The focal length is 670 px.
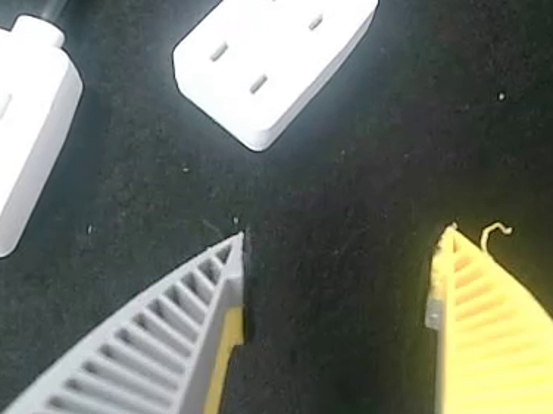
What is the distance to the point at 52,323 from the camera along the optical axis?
16.1cm

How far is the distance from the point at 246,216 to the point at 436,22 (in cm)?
7.6

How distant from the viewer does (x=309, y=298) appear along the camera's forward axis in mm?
164

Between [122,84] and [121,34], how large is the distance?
14 millimetres

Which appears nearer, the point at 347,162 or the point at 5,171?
the point at 5,171

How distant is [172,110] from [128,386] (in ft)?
0.31

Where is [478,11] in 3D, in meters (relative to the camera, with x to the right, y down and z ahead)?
(0.057, -0.055, 0.184)

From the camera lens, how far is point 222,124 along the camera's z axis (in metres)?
0.17

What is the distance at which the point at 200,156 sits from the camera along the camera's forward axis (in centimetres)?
17.1

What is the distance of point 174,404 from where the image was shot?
0.299 feet

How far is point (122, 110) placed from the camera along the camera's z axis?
0.17 metres

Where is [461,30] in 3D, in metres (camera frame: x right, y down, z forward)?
(0.052, -0.050, 0.182)

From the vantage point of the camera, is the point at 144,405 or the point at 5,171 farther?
the point at 5,171

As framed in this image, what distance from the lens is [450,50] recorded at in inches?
7.11

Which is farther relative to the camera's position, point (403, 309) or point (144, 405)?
point (403, 309)

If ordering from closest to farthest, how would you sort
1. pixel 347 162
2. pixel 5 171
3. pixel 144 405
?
pixel 144 405 → pixel 5 171 → pixel 347 162

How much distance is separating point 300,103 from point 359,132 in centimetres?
2.1

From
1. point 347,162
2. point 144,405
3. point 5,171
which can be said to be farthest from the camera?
point 347,162

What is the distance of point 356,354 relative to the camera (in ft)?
0.53

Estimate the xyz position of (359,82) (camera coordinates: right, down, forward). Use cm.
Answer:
(2.2, -3.3, 17.7)

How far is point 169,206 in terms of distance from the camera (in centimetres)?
16.8

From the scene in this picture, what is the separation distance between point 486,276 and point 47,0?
13.3 centimetres

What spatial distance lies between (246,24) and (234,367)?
0.08m
